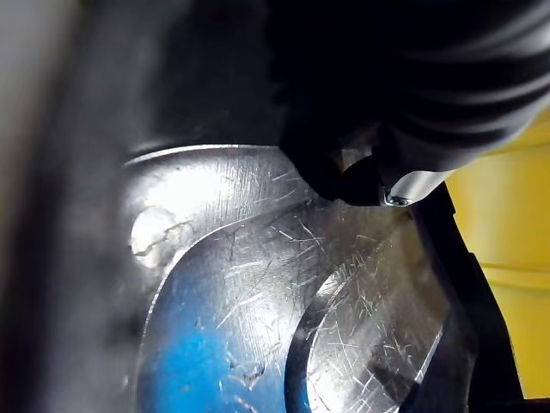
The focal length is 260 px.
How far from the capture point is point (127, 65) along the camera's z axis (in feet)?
0.229

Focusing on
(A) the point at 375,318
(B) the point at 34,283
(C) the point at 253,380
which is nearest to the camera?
(B) the point at 34,283

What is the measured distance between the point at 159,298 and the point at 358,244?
0.088 meters

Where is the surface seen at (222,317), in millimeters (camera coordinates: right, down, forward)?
(-19, 34, 86)

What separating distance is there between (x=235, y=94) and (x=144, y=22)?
0.091ft

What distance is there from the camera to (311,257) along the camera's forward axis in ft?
0.339

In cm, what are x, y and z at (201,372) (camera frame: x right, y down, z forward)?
(-2.4, 4.9, 8.1)

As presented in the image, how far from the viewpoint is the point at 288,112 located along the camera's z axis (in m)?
0.087

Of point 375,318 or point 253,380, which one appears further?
point 375,318

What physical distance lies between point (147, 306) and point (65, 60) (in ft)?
0.233

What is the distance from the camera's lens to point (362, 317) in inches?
4.75

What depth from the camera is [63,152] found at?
2.80 inches

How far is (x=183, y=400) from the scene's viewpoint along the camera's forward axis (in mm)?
76

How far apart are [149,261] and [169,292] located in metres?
0.012

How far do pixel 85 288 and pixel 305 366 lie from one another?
0.078 m

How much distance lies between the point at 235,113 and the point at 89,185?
0.161 ft

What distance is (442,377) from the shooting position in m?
0.129

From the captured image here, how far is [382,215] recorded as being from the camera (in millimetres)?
136

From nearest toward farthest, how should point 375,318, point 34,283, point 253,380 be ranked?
point 34,283
point 253,380
point 375,318

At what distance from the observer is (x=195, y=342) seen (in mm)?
83

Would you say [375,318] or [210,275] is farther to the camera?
[375,318]

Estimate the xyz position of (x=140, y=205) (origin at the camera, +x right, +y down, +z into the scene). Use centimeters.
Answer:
(-4.5, -0.4, 8.3)
